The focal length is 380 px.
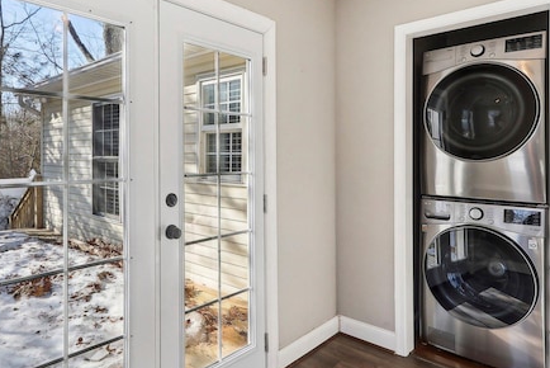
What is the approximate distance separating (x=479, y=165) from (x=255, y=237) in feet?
4.73

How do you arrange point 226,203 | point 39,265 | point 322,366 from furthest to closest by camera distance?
point 322,366 > point 226,203 > point 39,265

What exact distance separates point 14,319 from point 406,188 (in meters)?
2.31

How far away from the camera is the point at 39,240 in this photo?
1344 mm

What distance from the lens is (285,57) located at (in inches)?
96.2

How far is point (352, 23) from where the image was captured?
112 inches

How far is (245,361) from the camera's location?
223 centimetres

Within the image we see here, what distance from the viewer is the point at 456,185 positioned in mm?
2594

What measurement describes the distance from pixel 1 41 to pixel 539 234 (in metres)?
2.77

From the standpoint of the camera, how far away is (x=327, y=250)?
2933 mm

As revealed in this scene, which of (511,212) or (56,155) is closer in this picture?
(56,155)

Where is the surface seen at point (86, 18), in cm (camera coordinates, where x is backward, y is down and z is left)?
(-143, -67, 76)

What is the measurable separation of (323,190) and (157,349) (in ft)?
5.20

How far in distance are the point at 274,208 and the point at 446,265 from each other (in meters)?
1.23

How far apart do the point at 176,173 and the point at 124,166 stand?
0.91 ft

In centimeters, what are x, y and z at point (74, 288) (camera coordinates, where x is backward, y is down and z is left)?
(-145, 41, 79)

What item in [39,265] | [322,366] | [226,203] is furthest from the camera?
[322,366]

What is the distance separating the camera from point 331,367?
257 cm

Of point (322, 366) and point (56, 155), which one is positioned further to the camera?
point (322, 366)

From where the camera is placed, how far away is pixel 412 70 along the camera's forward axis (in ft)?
8.81

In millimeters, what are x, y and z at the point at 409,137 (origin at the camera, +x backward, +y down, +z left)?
(-2687, -319, -894)

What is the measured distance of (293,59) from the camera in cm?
251

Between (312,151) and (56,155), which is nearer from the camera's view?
(56,155)
